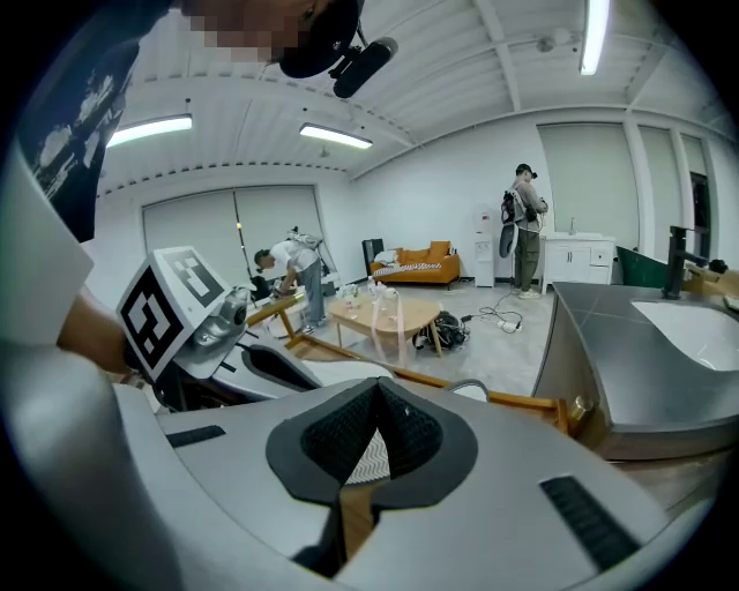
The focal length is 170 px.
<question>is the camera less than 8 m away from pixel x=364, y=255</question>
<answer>Yep</answer>
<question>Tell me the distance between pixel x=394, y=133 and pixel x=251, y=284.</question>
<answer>About 3.51 m</answer>
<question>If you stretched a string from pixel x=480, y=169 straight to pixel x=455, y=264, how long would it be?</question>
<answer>About 1.65 m</answer>
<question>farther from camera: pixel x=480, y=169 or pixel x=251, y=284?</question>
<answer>Pixel x=251, y=284</answer>
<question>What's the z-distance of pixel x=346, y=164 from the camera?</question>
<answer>About 3.42 m</answer>
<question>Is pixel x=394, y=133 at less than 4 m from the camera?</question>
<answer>Yep</answer>
